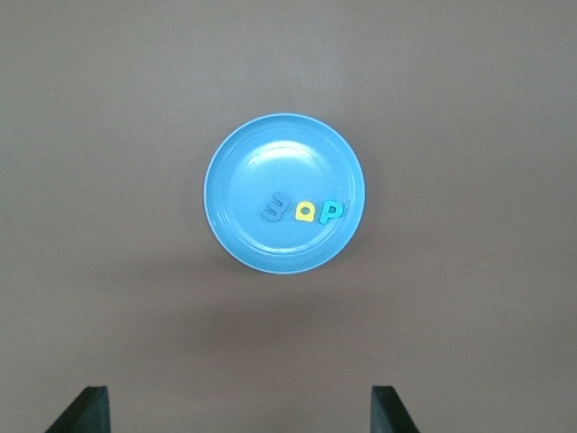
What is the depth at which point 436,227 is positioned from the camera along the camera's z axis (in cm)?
58.9

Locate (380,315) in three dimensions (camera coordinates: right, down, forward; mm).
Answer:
(123, 133, 600)

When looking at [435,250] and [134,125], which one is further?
[435,250]

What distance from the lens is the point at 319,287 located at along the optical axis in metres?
0.589

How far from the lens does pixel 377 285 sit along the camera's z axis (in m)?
0.594

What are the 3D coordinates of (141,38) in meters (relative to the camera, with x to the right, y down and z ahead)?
(-0.177, -0.214, 0.531)

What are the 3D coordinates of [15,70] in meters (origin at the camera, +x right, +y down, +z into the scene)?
(-0.331, -0.176, 0.525)

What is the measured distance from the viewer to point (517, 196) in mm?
592

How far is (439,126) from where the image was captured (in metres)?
0.572

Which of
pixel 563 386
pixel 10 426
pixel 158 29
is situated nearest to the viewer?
pixel 158 29

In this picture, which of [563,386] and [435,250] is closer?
[435,250]

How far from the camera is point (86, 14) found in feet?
1.715

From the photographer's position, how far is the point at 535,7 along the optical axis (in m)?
0.561

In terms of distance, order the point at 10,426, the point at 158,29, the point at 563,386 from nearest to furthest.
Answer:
the point at 158,29, the point at 10,426, the point at 563,386

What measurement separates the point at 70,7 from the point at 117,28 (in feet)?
0.194

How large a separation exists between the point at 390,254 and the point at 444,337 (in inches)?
5.56

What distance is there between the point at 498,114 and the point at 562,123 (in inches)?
3.38

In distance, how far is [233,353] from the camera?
0.593 metres

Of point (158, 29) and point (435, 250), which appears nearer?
point (158, 29)

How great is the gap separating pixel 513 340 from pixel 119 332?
53.7 cm

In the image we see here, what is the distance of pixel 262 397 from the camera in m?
0.605

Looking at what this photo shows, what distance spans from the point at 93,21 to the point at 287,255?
36.8 centimetres

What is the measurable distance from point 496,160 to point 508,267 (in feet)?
0.474
